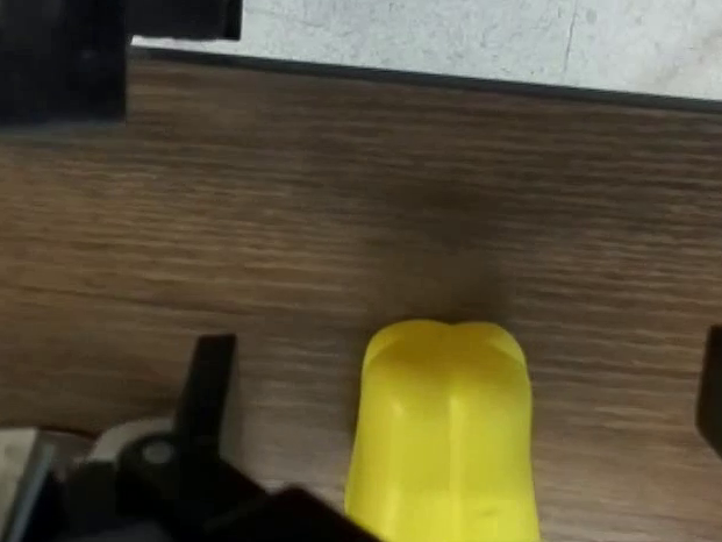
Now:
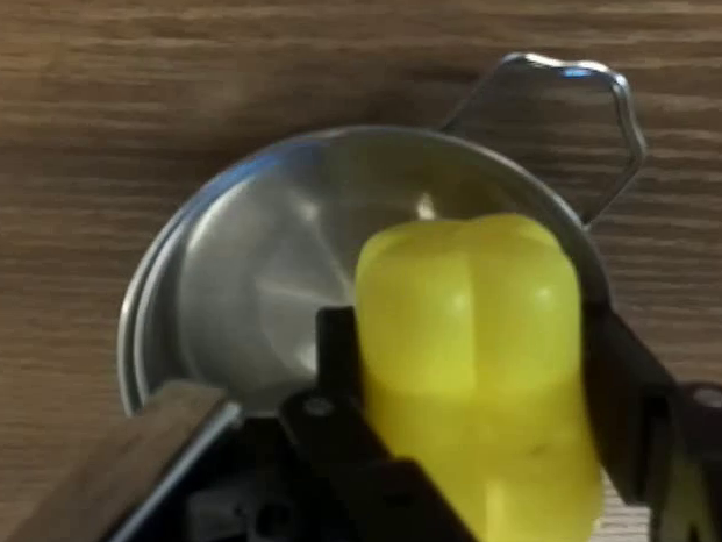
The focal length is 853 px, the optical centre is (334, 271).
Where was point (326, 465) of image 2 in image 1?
on the gripper
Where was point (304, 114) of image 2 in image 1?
[10, 414]
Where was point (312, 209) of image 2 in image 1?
hidden
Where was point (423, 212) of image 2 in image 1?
hidden
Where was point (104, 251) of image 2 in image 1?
out of view
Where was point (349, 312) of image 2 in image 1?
moved
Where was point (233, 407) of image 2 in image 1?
on the gripper
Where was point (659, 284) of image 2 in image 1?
out of view
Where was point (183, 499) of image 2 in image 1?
on the gripper
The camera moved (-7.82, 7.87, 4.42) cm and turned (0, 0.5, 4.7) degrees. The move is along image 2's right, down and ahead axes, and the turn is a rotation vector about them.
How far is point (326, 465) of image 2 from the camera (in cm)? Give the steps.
Same point in image 1: it moves with the camera, so can't triangulate
Estimated depth ≈ 10.5 cm
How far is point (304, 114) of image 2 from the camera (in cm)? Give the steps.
Same point in image 1: (10, 414)
Lens distortion: small
Corrected for the turn = (10, 414) rotated by (0, -0.5, -4.7) degrees = (14, 441)
Parallax in y = 441 − 114 = 327 px
Pixels from centre = 441 − 271 = 170 px
Depth = (focal length × move down − pixels from centre × move ahead) / parallax = (853 × 7.87 − 170 × 4.42) / 327 = (6713.11 − 751.4) / 327 = 5961.71 / 327 = 18.2 cm
